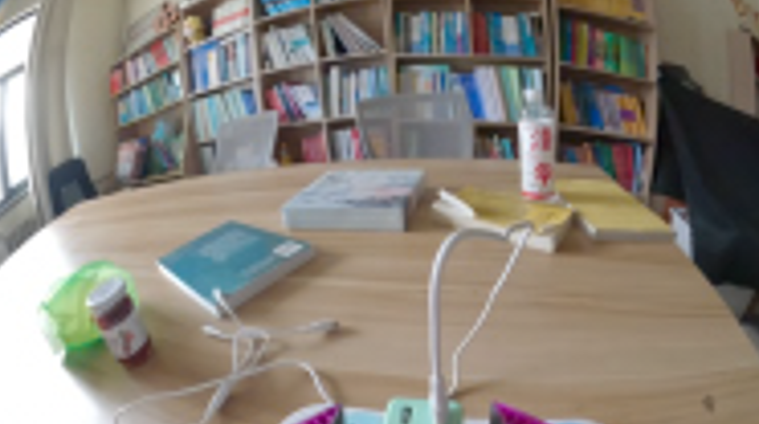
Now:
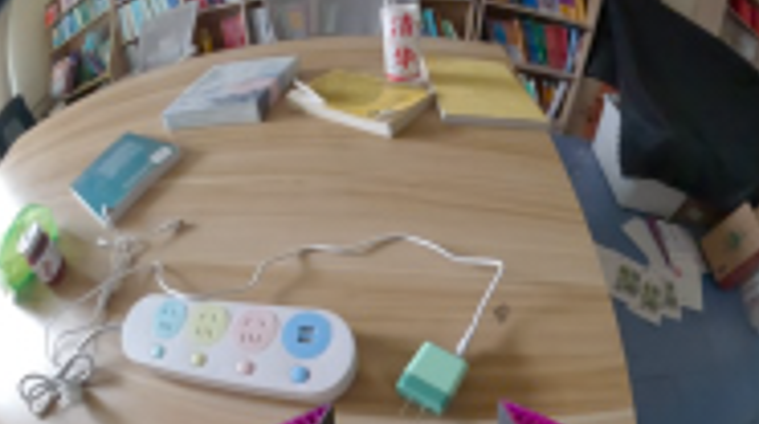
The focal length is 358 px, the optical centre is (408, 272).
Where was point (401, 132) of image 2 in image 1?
[559, 247]
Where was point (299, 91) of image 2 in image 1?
[444, 202]
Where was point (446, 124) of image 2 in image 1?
[595, 239]
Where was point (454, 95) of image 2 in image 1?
[592, 212]
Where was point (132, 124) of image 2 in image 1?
[234, 215]
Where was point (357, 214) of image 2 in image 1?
[552, 325]
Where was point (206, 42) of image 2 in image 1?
[285, 160]
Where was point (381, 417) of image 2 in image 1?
out of view
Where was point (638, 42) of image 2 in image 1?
[697, 146]
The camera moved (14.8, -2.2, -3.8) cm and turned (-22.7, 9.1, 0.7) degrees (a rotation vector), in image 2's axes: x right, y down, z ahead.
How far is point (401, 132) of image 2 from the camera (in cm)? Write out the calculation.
In image 1: (559, 247)
Lens distortion: too large to triangulate
Depth by eye ≈ 49.3 cm
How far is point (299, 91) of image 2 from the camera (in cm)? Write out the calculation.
In image 1: (444, 202)
Lens distortion: too large to triangulate
Depth by eye ≈ 50.6 cm
